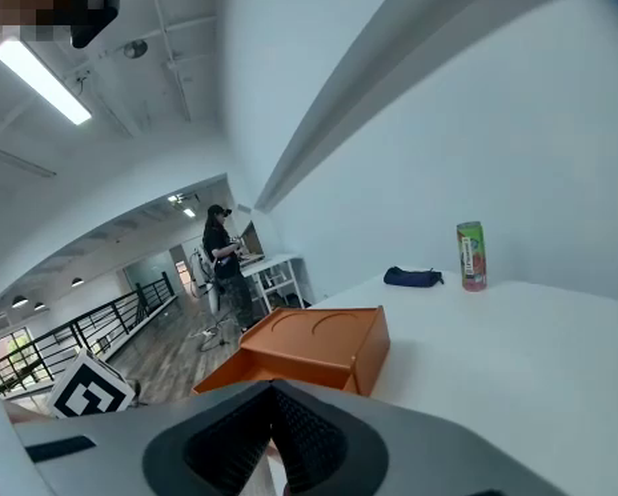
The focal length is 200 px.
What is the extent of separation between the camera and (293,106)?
0.92 metres

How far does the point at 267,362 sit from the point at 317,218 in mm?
1297

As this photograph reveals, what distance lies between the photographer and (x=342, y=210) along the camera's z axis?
3.933ft

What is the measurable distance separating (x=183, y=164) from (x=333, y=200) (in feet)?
8.08

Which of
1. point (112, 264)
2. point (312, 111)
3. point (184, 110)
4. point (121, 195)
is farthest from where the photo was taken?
point (112, 264)

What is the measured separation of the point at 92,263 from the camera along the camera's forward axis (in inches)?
117.68

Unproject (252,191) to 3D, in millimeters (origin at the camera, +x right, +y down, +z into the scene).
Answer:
(-690, -724, 2448)

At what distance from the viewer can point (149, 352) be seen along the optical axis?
2.22 metres

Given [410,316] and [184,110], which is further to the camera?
[184,110]

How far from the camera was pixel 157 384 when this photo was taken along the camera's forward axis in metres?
1.43

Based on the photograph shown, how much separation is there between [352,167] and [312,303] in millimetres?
1721

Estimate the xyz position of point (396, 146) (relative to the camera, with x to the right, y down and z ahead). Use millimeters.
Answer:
(333, -386, 727)

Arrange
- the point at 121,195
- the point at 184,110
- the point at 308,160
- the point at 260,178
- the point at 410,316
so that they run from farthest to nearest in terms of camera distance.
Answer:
the point at 184,110, the point at 121,195, the point at 260,178, the point at 308,160, the point at 410,316

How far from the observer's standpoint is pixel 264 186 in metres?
1.90

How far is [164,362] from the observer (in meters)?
1.88

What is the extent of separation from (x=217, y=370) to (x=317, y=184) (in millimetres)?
1264

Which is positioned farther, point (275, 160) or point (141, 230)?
point (141, 230)

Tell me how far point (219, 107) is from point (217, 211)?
5.201 ft

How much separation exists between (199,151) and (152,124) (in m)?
0.92

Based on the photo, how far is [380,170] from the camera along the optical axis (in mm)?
843

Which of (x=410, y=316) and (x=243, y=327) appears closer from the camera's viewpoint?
(x=410, y=316)

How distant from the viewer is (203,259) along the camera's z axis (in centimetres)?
201.5

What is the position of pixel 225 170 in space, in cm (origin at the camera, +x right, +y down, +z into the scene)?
(-117.1, -117.0, 273.1)
